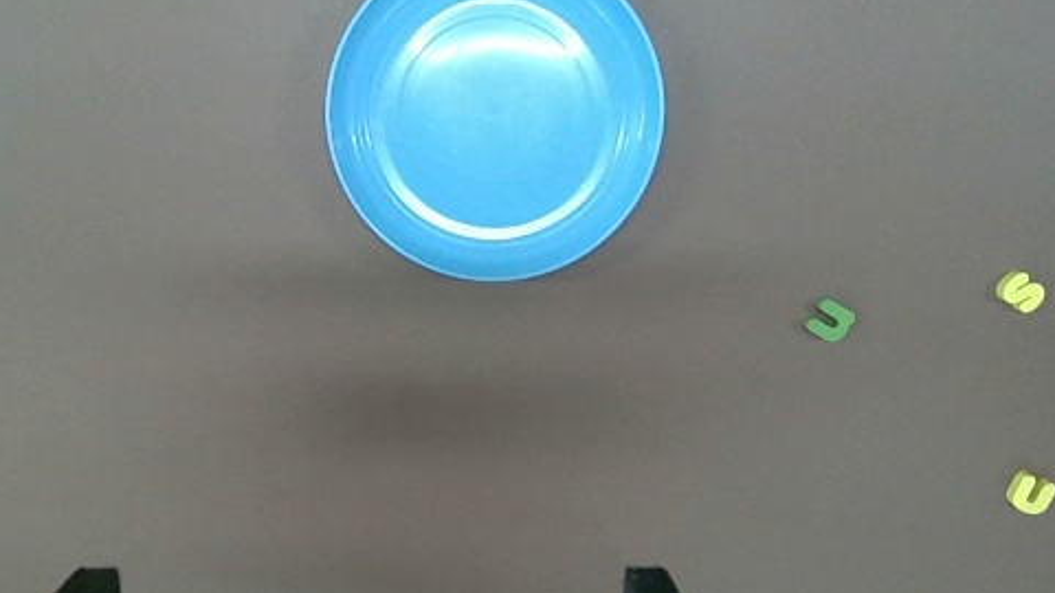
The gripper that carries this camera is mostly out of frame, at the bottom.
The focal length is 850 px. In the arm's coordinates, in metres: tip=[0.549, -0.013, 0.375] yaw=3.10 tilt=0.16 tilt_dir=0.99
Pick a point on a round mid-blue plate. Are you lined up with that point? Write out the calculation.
Round mid-blue plate: pixel (497, 102)
Going straight down, the gripper lands at: (460, 231)
Gap right in the image: about 0.023 m
Gap up in the image: about 0.078 m
Image right, in the arm's axes = (cos(yaw), sin(yaw)) = (cos(3.10), sin(3.10)) = (-0.999, 0.042)
Image up, in the arm's axes = (-sin(yaw), cos(yaw)) = (-0.042, -0.999)
Move = gap right * image right + gap up * image up = 0.023 * (-0.999, 0.042) + 0.078 * (-0.042, -0.999) = (-0.026, -0.077) m
New position = tip + move = (0.549, -0.013) + (-0.026, -0.077) = (0.523, -0.090) m
Distance to move = sqrt((-0.026)^2 + (-0.077)^2) = 0.081 m
Lined up (within 0.02 m)? 0.081 >= 0.02, so no
